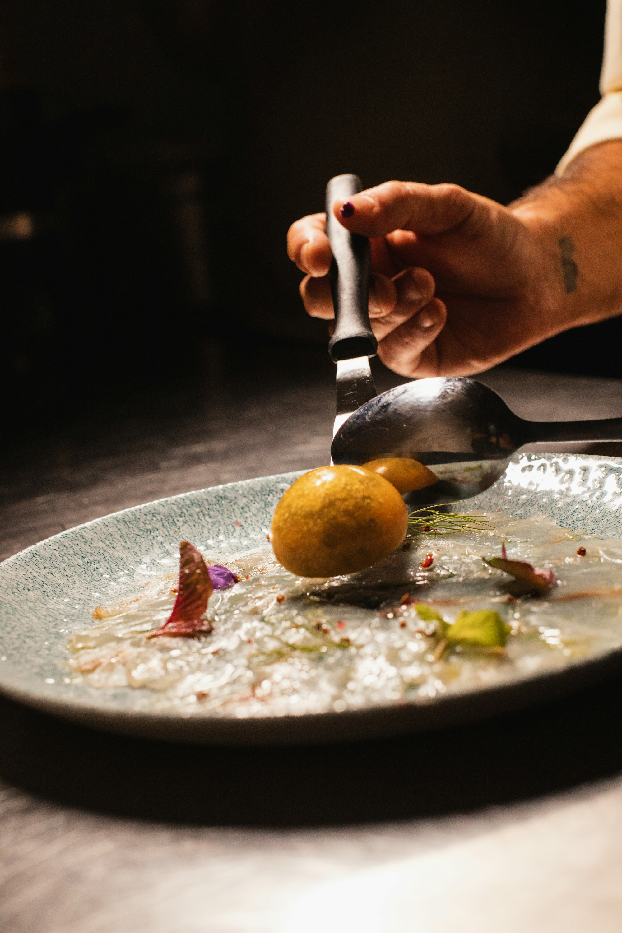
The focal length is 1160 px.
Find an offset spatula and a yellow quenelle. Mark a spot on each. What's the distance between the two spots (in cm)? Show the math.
Offset spatula: pixel (349, 305), depth: about 63.6 cm
Yellow quenelle: pixel (336, 522), depth: about 48.1 cm
Difference across the image: about 11.2 cm
Depth difference = 63.6 - 48.1 = 15.5 cm
Total distance = sqrt(difference across the image^2 + depth difference^2) = sqrt(11.2^2 + 15.5^2) = 19.1 cm
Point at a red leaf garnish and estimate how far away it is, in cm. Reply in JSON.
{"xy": [188, 596], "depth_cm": 46.5}
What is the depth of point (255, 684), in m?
0.409
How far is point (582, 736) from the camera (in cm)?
38.2
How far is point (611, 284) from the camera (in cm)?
87.3
